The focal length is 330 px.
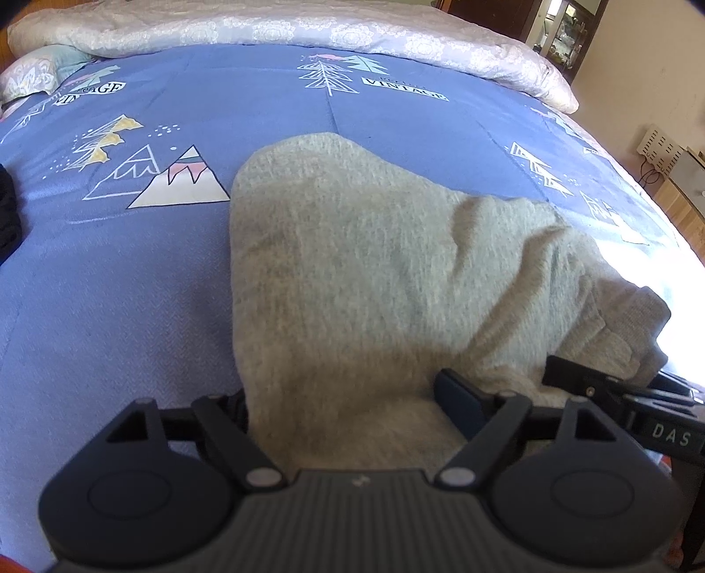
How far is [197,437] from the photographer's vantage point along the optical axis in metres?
0.085

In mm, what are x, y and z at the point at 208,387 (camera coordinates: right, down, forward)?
(-74, 40, 145)

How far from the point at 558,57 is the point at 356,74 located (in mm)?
4208

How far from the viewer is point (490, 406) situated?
0.100 m

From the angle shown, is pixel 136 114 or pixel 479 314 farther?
pixel 136 114

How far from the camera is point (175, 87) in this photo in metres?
0.354

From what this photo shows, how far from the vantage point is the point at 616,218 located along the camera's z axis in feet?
1.308

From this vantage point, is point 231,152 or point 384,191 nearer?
point 384,191

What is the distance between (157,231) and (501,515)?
24.1 centimetres

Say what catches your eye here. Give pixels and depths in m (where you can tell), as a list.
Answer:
- pale quilt (309,27): 0.562 m
- blue bedspread (123,286): 0.164 m
- grey pants (353,274): 0.134 m
- black garment (9,211)

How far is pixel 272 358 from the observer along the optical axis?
11.0 cm

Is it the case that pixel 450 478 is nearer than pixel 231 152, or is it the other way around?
pixel 450 478

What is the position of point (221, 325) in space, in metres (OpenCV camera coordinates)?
(-0.075, 0.011, 0.166)

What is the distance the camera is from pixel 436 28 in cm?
70.3

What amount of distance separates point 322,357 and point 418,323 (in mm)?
47

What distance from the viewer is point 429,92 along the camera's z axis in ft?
1.687

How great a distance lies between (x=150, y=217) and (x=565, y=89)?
118.5cm

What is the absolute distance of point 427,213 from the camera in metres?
0.161
